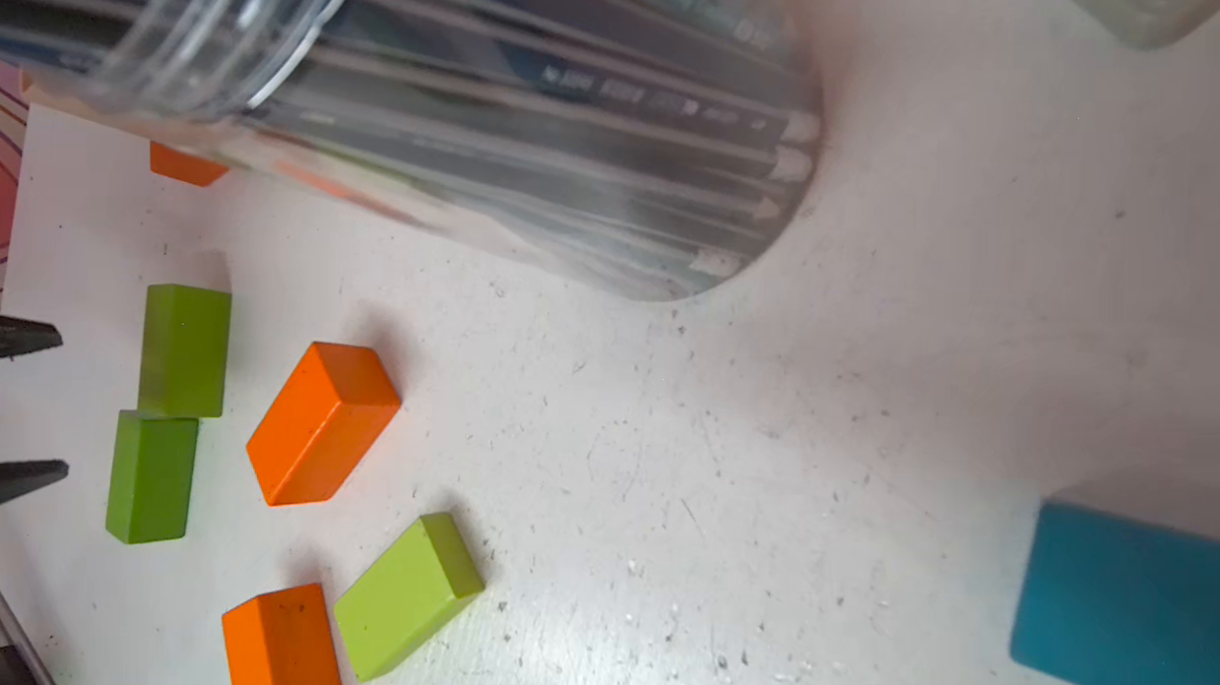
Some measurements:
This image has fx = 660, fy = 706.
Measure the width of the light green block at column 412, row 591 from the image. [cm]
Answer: 3.3 centimeters
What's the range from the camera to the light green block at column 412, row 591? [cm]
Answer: 22.9 centimeters
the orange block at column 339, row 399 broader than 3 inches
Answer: no
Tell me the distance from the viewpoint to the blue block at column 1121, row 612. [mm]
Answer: 119 millimeters
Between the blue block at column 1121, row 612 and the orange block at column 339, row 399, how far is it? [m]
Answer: 0.214 meters
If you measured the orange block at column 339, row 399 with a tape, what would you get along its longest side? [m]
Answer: 0.069 meters
